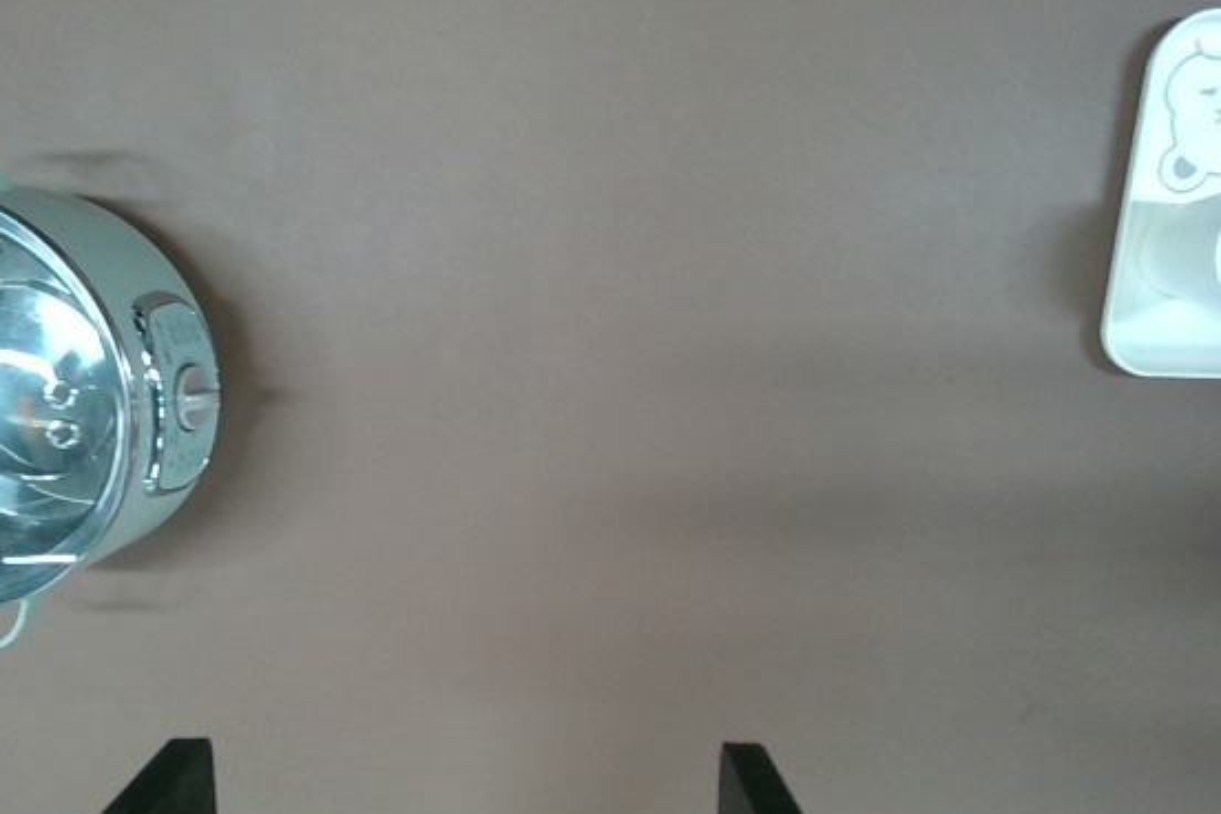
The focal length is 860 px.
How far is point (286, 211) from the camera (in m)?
0.574
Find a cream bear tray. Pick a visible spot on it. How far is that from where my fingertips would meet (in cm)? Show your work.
Where the fingertips would meet: pixel (466, 789), depth ≈ 16.4 cm
Cream bear tray: pixel (1164, 284), depth ≈ 54.9 cm
Forward = object depth - fingertip depth = 54.9 - 16.4 = 38.5 cm
Right of the fingertips ≈ 42.7 cm
Down from the fingertips ≈ -17.9 cm
Distance = sqrt(forward^2 + right^2 + down^2) = sqrt(38.5^2 + 42.7^2 + (-17.9)^2) = 60.2 cm
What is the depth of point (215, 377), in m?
0.542
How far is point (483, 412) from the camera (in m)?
0.597
